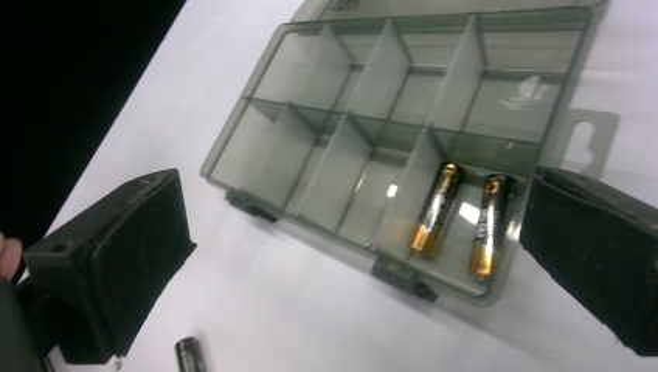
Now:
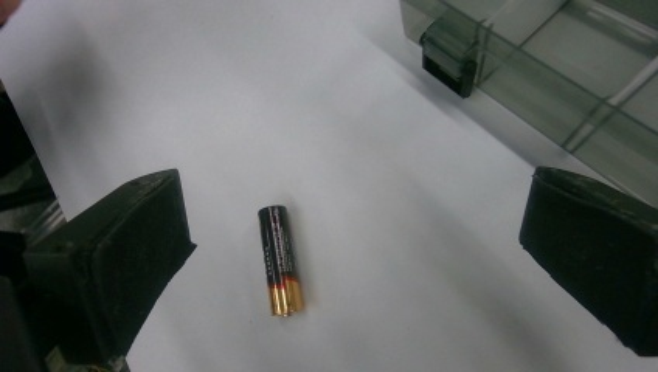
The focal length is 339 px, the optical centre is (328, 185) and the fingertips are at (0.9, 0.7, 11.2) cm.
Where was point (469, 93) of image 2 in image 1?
[278, 218]
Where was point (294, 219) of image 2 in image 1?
[203, 343]
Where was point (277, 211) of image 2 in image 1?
[184, 342]
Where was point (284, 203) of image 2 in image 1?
[194, 334]
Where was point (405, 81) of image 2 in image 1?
[247, 221]
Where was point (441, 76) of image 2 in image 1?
[259, 212]
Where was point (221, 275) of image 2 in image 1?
out of view
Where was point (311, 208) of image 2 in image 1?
[212, 331]
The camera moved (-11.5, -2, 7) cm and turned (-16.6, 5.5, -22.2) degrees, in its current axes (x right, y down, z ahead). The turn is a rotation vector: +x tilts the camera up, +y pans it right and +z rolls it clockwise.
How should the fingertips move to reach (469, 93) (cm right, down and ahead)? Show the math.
Same point in image 1: (278, 218)
Lens distortion: small
With the camera's turn undone = (278, 218) rotated by (16.6, -5.5, 22.2) degrees = (253, 92)
Disparity in x = 253 - 469 = -216 px
Pixels from centre = 253 - 328 = -75 px
Depth = (focal length * move right - pixels from centre * move ahead) / disparity = (339 * (-11.5) - (-75) * 7) / (-216) = (-3898.5 - (-525)) / (-216) = -3373.5 / (-216) = 15.6 cm
Right of the camera = (x - centre x) * depth / focal length = (469 - 328) * 15.6 / 339 = 6.5 cm
Down from the camera = (y - centre y) * depth / focal length = (93 - 185) * 15.6 / 339 = -4.2 cm
Offset = (right, down, depth) - fingertips = (6.5, -4.2, 15.6) - (0.9, 0.7, 11.2) = (5.6, -4.9, 4.4) cm
Is that point where the fingertips would close? no
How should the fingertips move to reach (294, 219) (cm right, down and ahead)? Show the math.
Same point in image 1: (203, 343)
Lens distortion: small
With the camera's turn undone = (203, 343) rotated by (16.6, -5.5, 22.2) degrees = (143, 180)
Disparity in x = 143 - 294 = -151 px
Pixels from centre = 143 - 328 = -185 px
Depth = (focal length * move right - pixels from centre * move ahead) / disparity = (339 * (-11.5) - (-185) * 7) / (-151) = (-3898.5 - (-1295)) / (-151) = -2603.5 / (-151) = 17.2 cm
Right of the camera = (x - centre x) * depth / focal length = (294 - 328) * 17.2 / 339 = -1.7 cm
Down from the camera = (y - centre y) * depth / focal length = (219 - 185) * 17.2 / 339 = 1.7 cm
Offset = (right, down, depth) - fingertips = (-1.7, 1.7, 17.2) - (0.9, 0.7, 11.2) = (-2.6, 1.0, 6.0) cm
Is that point where the fingertips would close? no
